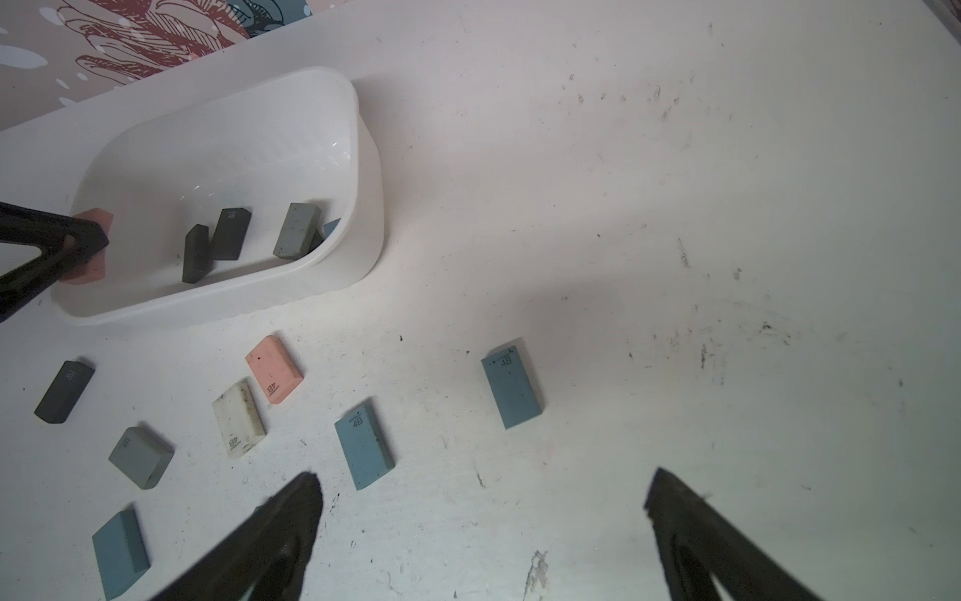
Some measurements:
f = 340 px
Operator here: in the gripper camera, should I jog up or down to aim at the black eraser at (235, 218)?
up

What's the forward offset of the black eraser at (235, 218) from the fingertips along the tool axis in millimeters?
about 236 millimeters

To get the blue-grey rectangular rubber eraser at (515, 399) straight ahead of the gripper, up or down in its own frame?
down

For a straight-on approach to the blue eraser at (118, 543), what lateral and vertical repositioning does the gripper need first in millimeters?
left by 257 millimeters / down by 162 millimeters

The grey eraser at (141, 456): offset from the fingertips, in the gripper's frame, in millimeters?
left by 258 millimeters / down by 125 millimeters / forward by 112 millimeters

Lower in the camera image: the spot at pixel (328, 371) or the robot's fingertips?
the robot's fingertips

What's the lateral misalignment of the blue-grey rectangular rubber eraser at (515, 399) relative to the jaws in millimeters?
right by 20 millimeters

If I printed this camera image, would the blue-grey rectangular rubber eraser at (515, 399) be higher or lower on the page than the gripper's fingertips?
higher

